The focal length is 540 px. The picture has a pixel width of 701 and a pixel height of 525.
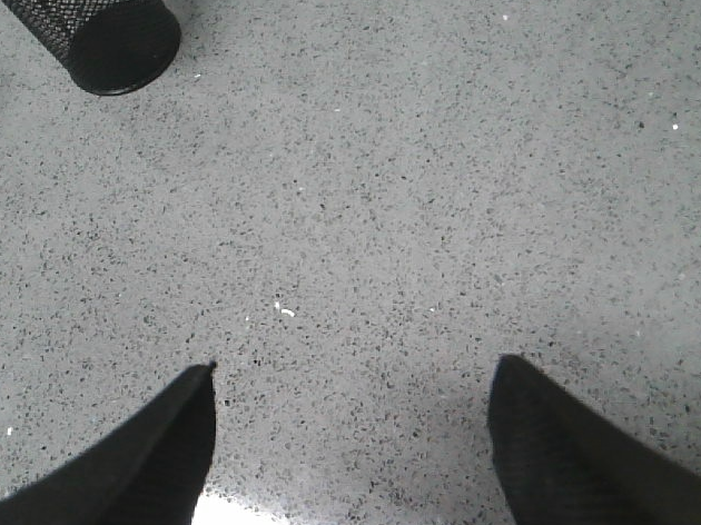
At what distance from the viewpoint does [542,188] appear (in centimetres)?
30.2

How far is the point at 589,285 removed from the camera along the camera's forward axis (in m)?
0.279

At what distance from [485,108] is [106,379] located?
266 mm

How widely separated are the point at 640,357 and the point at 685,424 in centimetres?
3.4

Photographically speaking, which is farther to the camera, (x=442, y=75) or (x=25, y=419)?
(x=442, y=75)

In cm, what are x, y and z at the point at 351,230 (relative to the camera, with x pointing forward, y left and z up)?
(31.1, 0.0, 1.8)

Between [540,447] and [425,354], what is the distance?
0.190 meters

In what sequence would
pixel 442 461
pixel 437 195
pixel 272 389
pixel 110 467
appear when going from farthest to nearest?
pixel 437 195 > pixel 272 389 > pixel 442 461 > pixel 110 467

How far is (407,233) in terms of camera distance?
305 millimetres

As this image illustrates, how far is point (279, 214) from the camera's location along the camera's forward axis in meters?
0.322

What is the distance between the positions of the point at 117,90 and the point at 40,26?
60 millimetres

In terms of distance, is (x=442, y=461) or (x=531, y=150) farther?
(x=531, y=150)

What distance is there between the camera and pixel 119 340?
0.308 m

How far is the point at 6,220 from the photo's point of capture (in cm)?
35.0

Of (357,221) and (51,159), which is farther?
(51,159)

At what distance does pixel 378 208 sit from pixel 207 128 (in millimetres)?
128

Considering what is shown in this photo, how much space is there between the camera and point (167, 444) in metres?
0.087

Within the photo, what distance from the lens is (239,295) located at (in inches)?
12.08

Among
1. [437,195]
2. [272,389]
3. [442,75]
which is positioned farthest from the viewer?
[442,75]

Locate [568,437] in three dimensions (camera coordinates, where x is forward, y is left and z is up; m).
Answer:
(0.081, -0.032, -0.026)

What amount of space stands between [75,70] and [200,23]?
90mm

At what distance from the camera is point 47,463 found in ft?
0.950

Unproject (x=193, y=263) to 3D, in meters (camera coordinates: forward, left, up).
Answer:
(0.319, 0.092, 0.000)
